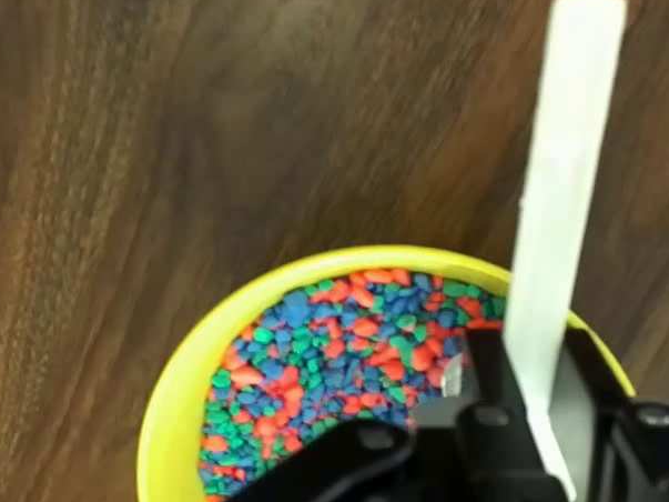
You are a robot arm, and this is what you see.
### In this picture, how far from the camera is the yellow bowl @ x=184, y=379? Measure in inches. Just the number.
11.0

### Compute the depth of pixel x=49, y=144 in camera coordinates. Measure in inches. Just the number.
13.0

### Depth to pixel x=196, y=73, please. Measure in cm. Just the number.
31.8

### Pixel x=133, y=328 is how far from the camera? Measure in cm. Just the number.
34.3

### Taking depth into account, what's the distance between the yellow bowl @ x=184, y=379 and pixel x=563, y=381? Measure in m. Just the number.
0.158

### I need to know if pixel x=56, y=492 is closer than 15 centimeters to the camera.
No

